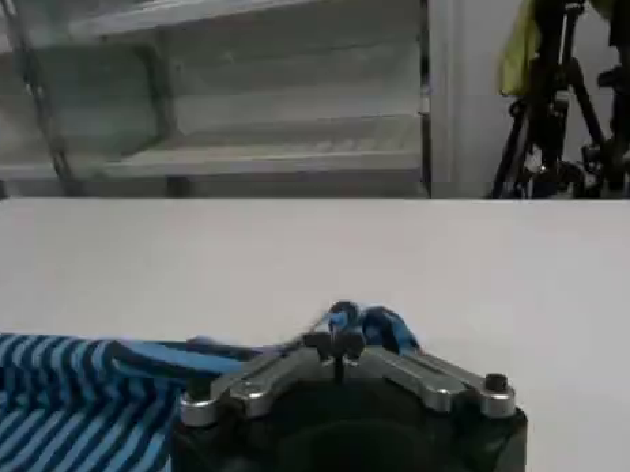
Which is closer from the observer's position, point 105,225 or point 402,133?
point 105,225

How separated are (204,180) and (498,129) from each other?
97.8 centimetres

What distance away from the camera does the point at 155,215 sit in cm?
64.2

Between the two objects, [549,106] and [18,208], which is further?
[549,106]

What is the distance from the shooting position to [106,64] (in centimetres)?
132.4

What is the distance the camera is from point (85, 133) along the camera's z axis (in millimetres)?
1257

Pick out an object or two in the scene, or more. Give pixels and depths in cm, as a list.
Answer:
- shirt (31,393): 30.2 cm

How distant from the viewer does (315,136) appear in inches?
49.47

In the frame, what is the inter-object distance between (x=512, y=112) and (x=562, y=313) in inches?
30.70

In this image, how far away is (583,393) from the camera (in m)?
0.253

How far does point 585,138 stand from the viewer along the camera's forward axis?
48.51 inches

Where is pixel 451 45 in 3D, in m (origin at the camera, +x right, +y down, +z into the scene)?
(0.387, -0.540, 1.280)

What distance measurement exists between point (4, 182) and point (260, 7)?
1.576 m

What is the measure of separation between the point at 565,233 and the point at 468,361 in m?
0.218

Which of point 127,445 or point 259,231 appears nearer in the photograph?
point 127,445

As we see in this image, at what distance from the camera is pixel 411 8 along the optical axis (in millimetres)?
1198

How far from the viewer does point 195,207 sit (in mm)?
651

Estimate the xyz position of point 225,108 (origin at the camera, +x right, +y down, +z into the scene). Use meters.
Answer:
(-0.296, -0.421, 1.500)
